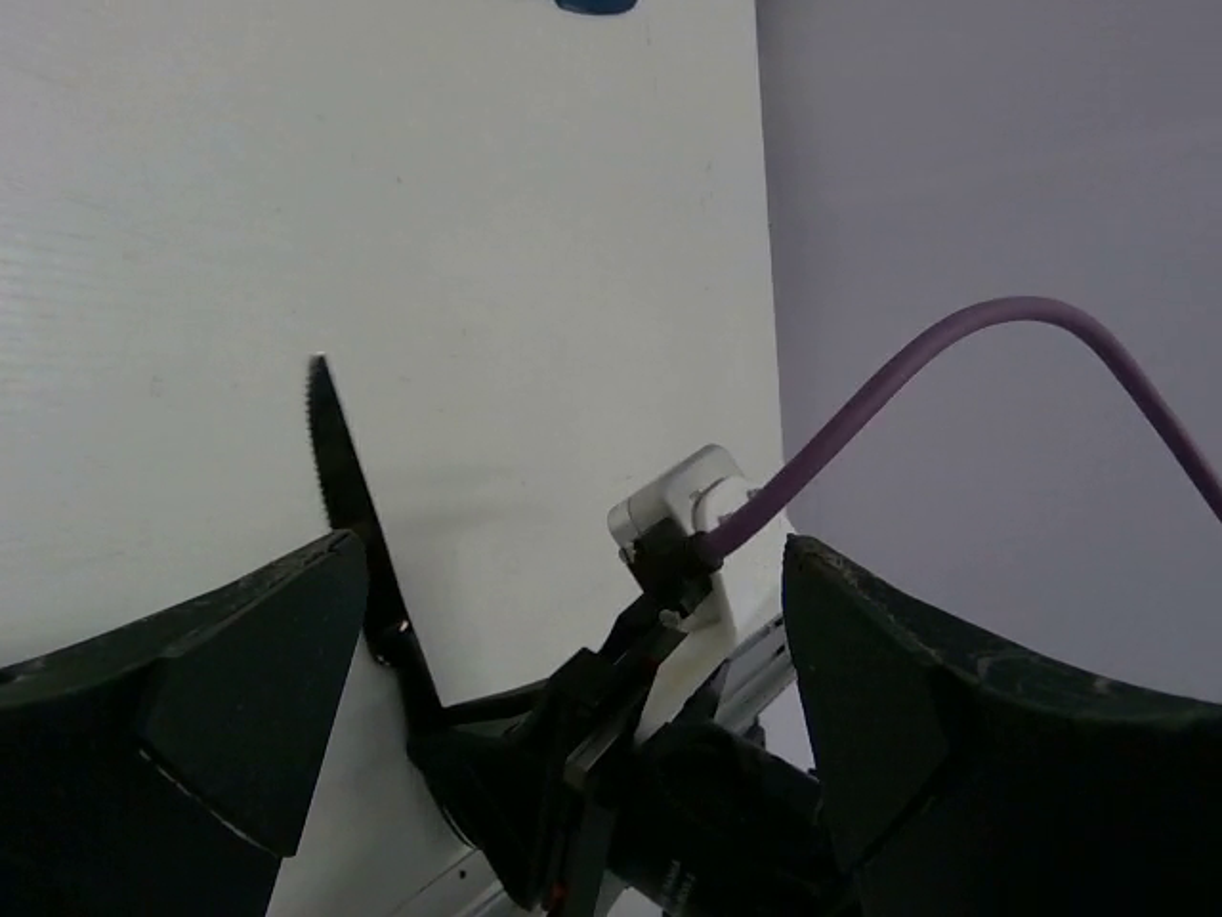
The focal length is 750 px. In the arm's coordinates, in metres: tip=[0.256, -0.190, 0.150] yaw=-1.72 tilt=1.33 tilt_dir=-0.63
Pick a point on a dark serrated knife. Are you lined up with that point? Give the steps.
Dark serrated knife: at (392, 639)
Spot straight below the gripper: (150, 556)
Offset right in the image ≈ 0.098 m
Offset up in the image ≈ -0.030 m
Image right, in the arm's axes = (cos(yaw), sin(yaw)) = (cos(-1.72), sin(-1.72)) = (-0.149, -0.989)
Image up, in the arm's axes = (-sin(yaw), cos(yaw)) = (0.989, -0.149)
Move = offset right · image right + offset up · image up = 0.098 · (-0.149, -0.989) + (-0.030) · (0.989, -0.149) = (-0.044, -0.092) m
New position = tip + move = (0.256, -0.190) + (-0.044, -0.092) = (0.212, -0.282) m
Distance to move = √((-0.044)² + (-0.092)²) = 0.102 m
Lined up (within 0.02 m)? 0.102 ≥ 0.02, so no
